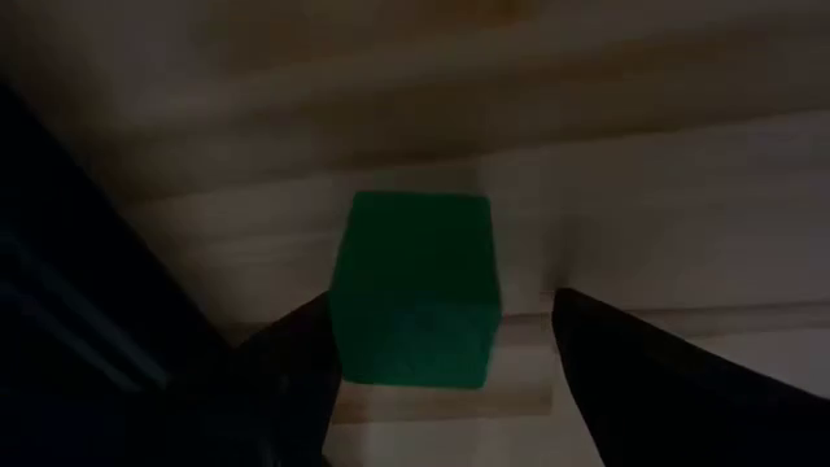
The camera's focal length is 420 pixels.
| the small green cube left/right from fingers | left 1 centimeter |
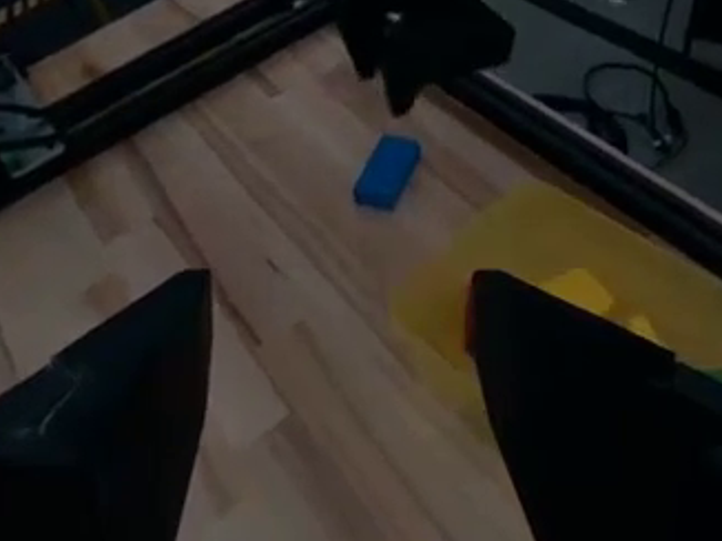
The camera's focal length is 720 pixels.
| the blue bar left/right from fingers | right 7 centimeters |
